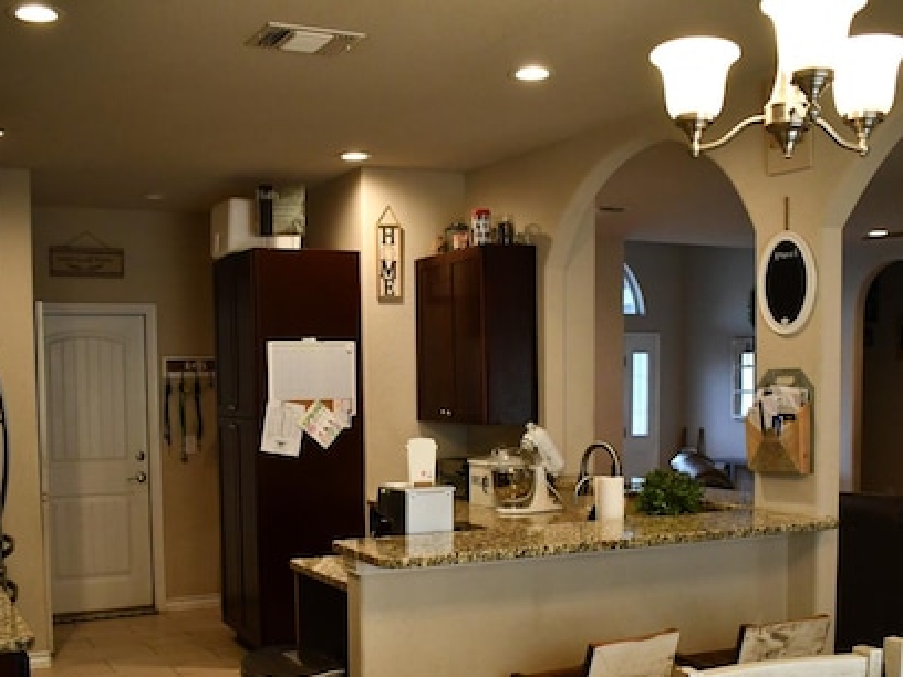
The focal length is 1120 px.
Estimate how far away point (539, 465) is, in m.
4.703
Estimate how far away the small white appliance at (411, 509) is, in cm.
381.6
